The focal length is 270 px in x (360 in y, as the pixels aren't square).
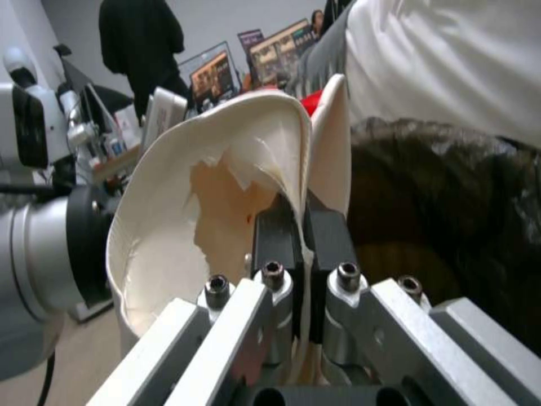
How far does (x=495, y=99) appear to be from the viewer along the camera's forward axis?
287 mm

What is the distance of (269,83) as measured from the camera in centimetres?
204.3

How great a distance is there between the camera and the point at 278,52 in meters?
2.02

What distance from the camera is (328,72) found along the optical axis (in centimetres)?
60.5

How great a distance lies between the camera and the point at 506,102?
0.28 metres
